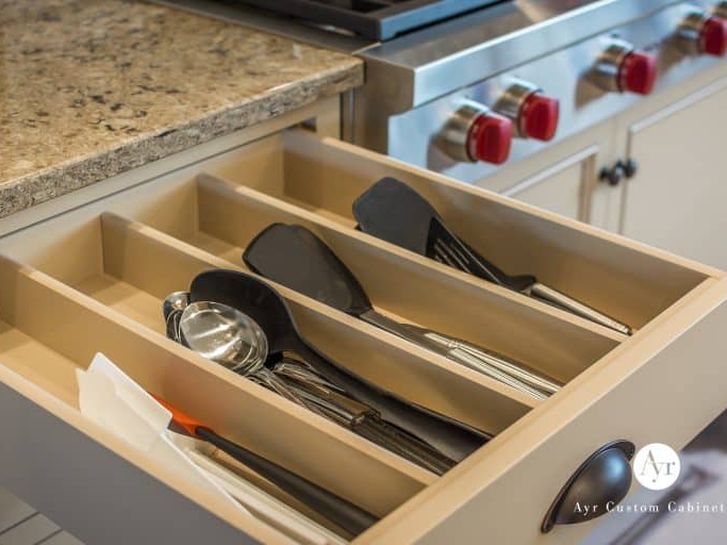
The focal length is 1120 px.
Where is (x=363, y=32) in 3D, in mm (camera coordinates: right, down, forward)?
(0, -246, 1146)

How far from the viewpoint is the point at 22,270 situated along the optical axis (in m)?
0.86

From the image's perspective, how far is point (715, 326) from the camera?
0.78m

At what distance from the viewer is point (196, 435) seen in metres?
0.75

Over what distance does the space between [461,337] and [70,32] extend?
23.3 inches

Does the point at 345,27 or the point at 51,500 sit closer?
the point at 51,500

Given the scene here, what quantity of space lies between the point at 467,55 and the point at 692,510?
859 mm

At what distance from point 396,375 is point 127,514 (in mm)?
226

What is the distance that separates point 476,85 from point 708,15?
49 cm

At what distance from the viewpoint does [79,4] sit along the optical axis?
1.31 m

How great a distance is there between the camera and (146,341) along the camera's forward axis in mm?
776

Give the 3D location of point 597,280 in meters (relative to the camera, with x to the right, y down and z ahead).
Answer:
(0.19, 0.01, 0.92)

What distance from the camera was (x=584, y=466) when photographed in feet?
2.27

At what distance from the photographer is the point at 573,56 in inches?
50.9

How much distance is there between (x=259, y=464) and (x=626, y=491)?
0.24 m

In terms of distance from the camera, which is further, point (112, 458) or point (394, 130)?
point (394, 130)

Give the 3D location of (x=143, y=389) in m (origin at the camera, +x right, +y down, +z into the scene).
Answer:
(-0.15, 0.08, 0.77)

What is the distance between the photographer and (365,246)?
0.93 m

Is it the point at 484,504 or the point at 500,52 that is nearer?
the point at 484,504

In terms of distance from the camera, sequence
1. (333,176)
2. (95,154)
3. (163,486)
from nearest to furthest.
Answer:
(163,486) → (95,154) → (333,176)

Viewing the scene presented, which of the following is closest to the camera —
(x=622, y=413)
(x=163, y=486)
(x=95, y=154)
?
(x=163, y=486)

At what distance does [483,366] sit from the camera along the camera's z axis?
0.83 metres

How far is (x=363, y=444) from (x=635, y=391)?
19cm
